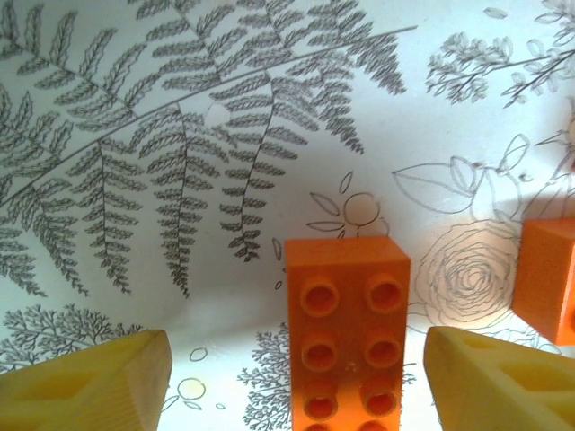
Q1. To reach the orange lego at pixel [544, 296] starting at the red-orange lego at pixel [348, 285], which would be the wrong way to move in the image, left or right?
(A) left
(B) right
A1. (A)

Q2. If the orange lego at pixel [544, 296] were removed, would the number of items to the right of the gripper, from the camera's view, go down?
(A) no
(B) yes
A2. (B)

